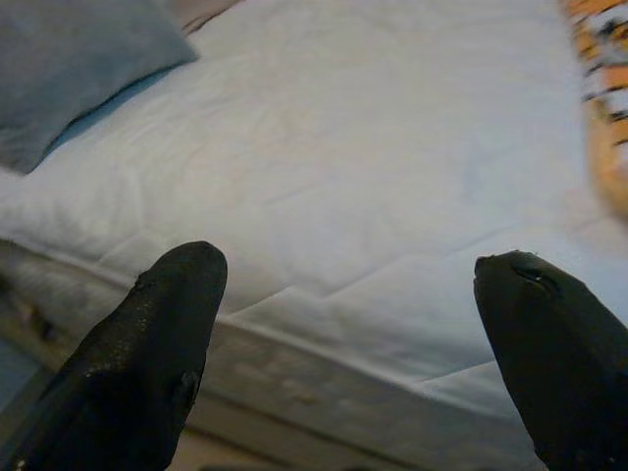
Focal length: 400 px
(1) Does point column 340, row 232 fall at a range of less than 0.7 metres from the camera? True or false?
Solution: True.
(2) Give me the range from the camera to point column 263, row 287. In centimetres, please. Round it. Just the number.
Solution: 40
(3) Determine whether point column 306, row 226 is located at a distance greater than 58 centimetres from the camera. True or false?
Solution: False.
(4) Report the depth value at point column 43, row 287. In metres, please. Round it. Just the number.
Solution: 0.61
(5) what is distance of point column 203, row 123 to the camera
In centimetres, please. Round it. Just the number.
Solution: 57
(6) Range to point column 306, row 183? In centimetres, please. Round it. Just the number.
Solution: 44
